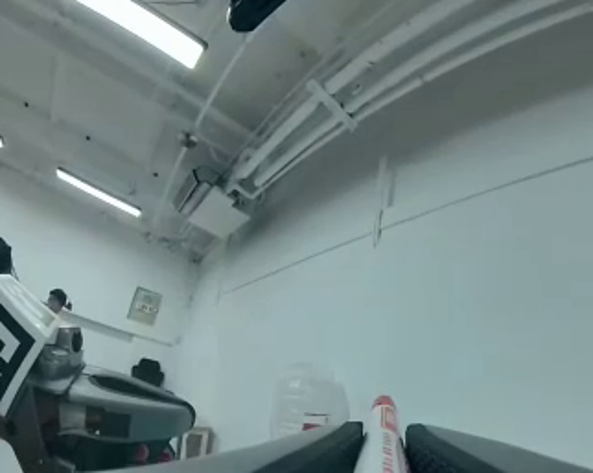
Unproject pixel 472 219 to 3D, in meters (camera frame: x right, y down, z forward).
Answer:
(0.696, -0.093, 0.987)

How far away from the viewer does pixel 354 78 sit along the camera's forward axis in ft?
4.56

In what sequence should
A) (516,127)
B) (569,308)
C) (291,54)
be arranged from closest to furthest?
(569,308), (516,127), (291,54)

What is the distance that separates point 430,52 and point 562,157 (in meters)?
0.76

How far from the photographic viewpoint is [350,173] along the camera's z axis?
79.44 inches

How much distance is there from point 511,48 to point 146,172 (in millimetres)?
3846

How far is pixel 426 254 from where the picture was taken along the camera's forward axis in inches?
43.59

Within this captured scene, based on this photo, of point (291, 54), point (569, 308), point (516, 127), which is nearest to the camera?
point (569, 308)

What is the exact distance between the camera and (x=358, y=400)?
1.05 meters

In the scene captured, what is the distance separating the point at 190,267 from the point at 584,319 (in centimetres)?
511.8

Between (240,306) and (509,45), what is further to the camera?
(240,306)

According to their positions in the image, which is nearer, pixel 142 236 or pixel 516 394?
pixel 516 394

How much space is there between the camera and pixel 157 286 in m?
4.54

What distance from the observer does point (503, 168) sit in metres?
0.97

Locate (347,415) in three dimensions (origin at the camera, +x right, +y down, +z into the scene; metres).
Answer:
(0.182, 0.782, 1.065)

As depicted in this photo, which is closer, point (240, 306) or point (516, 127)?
point (516, 127)

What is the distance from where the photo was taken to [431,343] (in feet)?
2.92

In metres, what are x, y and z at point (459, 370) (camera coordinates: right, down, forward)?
(0.527, 0.447, 0.746)

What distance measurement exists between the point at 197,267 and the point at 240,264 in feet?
6.92

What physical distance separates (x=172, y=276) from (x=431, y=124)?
174.43 inches

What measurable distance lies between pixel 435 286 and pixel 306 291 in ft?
3.06

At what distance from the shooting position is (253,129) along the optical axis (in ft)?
9.43

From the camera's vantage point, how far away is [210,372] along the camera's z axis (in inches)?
105.04
